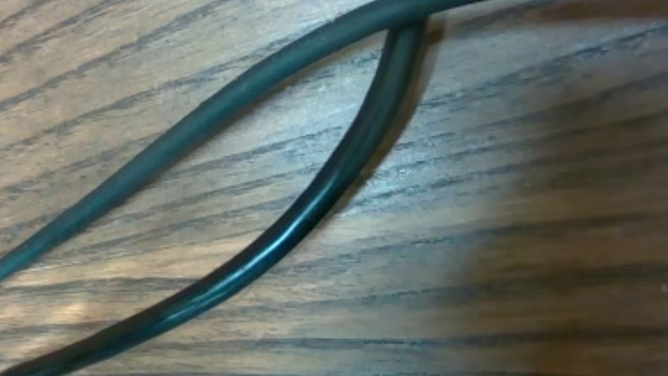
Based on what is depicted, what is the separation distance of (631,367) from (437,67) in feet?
0.18

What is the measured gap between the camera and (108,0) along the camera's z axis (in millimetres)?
106

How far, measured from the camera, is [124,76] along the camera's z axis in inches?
4.23

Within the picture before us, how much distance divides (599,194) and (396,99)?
3.3cm

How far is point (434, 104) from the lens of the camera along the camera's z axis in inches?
3.77

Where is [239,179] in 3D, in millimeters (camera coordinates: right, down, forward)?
(-18, -1, 105)

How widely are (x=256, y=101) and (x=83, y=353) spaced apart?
0.223 ft

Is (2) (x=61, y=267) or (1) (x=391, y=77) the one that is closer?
(1) (x=391, y=77)

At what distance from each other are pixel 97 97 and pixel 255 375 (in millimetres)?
63

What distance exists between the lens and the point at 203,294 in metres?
0.11

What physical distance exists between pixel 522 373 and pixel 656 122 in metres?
0.04

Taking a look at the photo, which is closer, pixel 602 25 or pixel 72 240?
pixel 602 25

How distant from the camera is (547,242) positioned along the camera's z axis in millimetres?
96

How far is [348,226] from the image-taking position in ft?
0.34

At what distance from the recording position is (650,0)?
88mm

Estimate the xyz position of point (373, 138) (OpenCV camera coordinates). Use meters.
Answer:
(0.006, -0.008, 0.098)

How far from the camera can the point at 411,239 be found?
0.328ft

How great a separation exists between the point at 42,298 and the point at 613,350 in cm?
11.1

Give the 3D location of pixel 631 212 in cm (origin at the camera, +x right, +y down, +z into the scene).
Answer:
(4.3, 0.4, 9.2)

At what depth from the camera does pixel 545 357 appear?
3.87 inches
